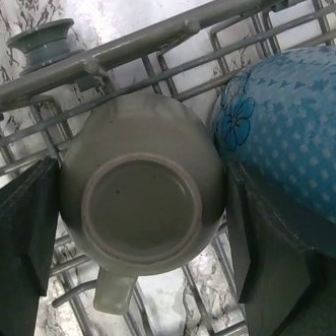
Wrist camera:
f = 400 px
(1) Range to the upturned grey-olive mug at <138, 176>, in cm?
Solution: 12.3 centimetres, roughly.
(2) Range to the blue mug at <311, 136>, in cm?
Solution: 11.7 centimetres, roughly.
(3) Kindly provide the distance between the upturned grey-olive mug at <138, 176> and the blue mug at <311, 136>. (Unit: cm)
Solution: I'd say 5.3 centimetres.
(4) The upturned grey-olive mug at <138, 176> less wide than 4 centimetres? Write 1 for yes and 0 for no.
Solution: 0
